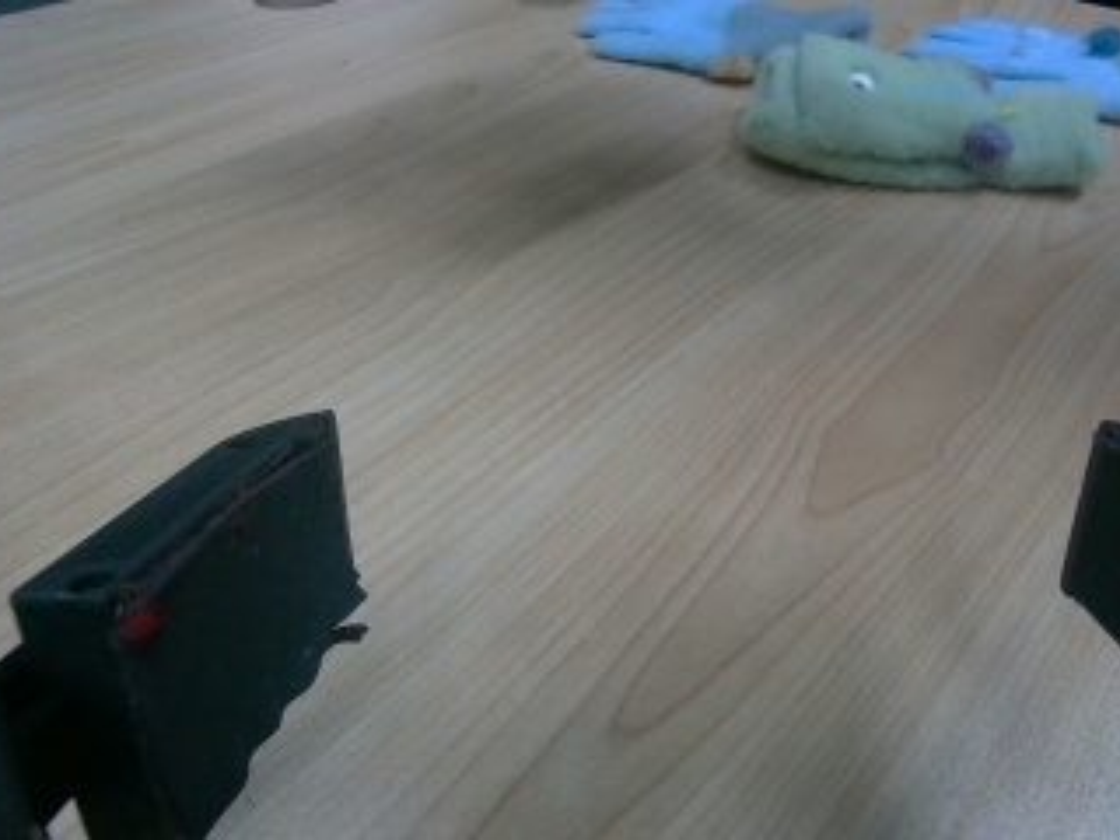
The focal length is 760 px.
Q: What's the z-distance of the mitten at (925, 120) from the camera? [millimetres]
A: About 238 mm
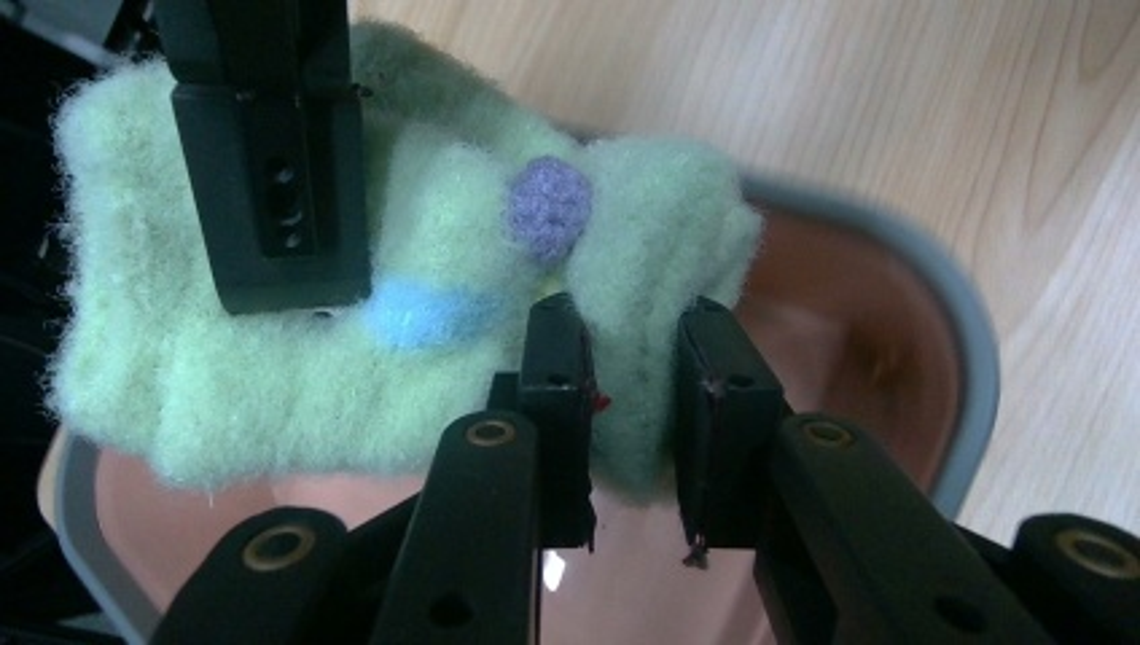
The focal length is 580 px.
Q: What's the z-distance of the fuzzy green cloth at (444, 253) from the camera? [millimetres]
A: About 95 mm
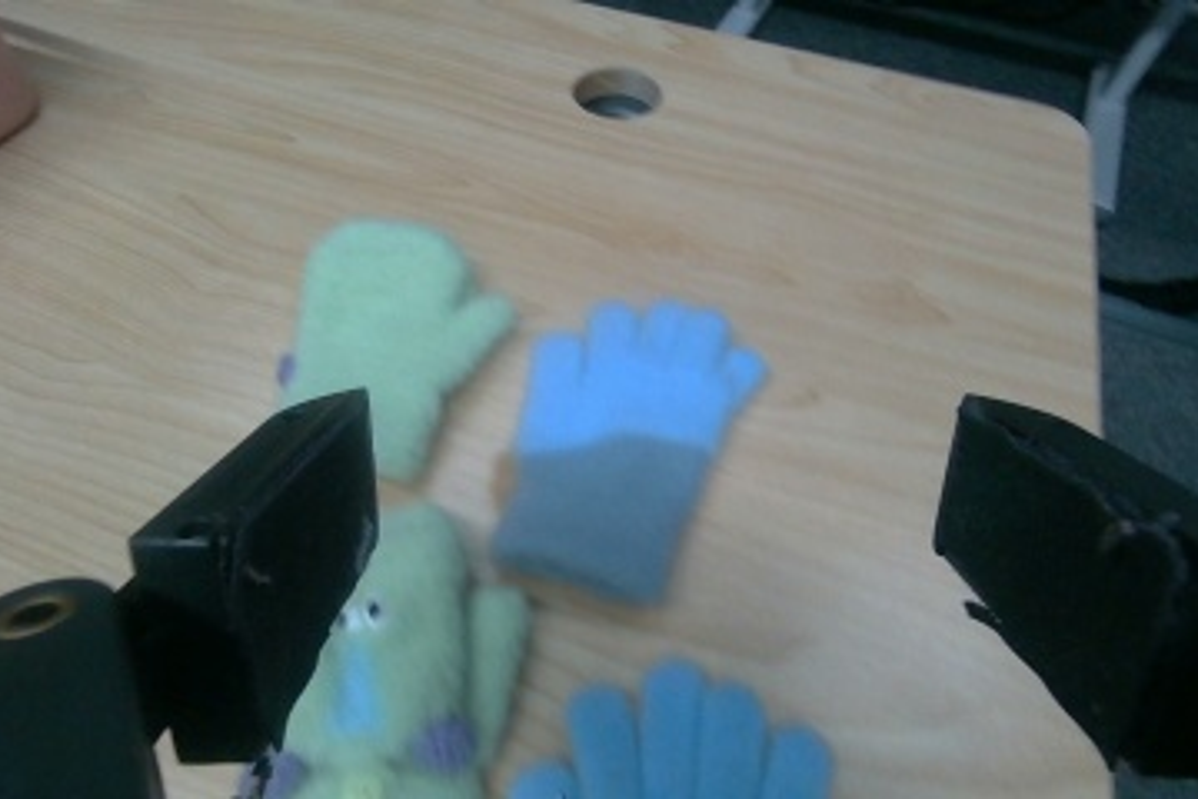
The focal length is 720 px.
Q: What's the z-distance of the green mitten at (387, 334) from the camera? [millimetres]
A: About 270 mm
